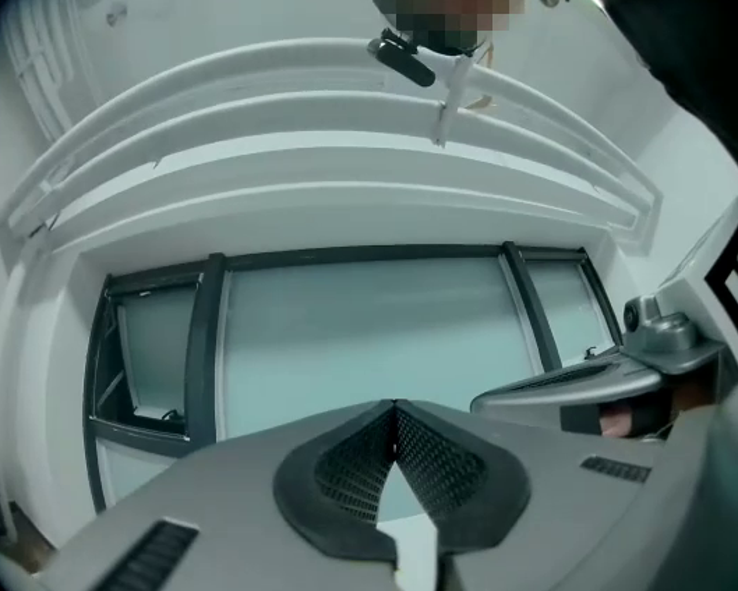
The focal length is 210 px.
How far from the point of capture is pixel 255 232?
848mm

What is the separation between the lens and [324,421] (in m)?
0.08

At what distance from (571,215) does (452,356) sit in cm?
116.5

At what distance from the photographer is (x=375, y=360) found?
2.823 ft

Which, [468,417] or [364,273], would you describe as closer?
[468,417]

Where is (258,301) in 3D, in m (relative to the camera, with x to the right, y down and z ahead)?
(-0.517, 0.027, 0.946)

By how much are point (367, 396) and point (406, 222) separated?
76.0 centimetres

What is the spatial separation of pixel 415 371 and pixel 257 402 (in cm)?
67.4

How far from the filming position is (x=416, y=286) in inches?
39.50

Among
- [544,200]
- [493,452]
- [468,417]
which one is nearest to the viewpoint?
[493,452]

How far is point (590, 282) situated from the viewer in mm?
1070

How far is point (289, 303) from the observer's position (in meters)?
0.95

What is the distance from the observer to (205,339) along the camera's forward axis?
79.5 cm

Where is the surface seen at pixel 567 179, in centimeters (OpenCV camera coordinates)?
(115.2, -72.0, 84.5)

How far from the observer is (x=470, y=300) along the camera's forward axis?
987 millimetres

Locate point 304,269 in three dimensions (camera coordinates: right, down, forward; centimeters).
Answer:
(-31.3, -12.6, 101.7)

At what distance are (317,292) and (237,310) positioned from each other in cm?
39.0

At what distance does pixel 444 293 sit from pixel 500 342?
0.38 meters

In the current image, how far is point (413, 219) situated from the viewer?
2.875 ft

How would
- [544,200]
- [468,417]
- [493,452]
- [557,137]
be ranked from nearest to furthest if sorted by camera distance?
[493,452] < [468,417] < [557,137] < [544,200]

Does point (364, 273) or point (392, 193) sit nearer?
point (392, 193)

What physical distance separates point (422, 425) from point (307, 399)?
2.774 ft
